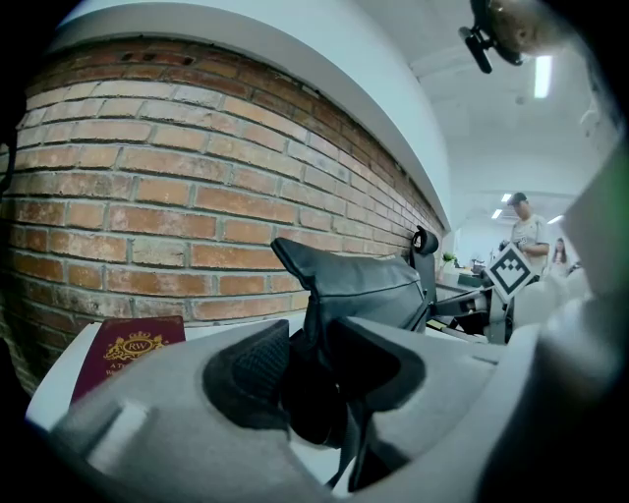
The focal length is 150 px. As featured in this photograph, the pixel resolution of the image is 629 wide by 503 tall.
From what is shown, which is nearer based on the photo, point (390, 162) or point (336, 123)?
point (336, 123)

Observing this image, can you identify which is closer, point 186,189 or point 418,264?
point 186,189

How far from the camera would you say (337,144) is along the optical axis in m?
0.435

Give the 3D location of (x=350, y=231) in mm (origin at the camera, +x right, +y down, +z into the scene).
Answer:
(126, -63, 513)

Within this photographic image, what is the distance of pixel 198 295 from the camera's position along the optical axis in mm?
256

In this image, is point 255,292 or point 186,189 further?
point 255,292

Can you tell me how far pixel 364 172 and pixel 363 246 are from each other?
0.966ft

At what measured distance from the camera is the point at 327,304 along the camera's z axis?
0.104m

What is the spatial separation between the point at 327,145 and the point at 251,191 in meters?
0.290

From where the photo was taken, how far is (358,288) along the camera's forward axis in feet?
0.431

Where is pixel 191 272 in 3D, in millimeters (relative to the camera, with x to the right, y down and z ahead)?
(-247, 47, 245)

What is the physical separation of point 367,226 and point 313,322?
21.27 inches

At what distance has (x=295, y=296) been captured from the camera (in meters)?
0.405

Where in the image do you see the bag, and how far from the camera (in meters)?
(364, 285), 0.139 meters

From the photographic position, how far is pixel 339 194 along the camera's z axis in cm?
46.4

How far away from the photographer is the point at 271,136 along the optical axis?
308 millimetres

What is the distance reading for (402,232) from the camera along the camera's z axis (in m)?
0.813

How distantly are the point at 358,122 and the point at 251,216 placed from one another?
21.54 inches
